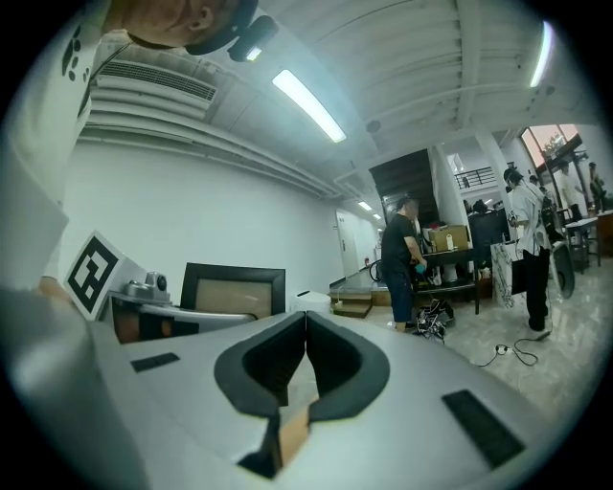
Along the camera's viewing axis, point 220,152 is 162 cm out.
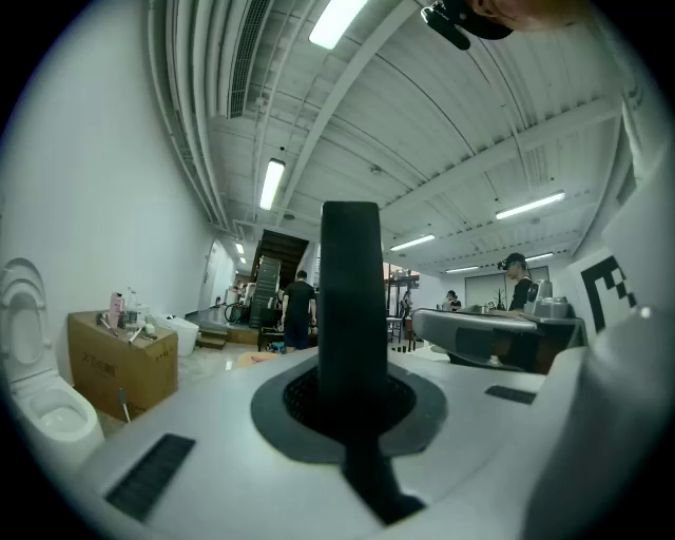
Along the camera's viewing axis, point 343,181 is 220 cm out.
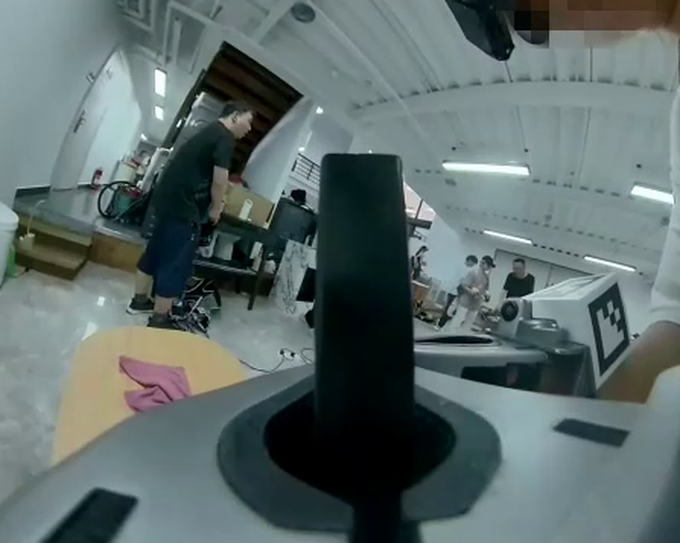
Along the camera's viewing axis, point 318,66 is 203 cm out.
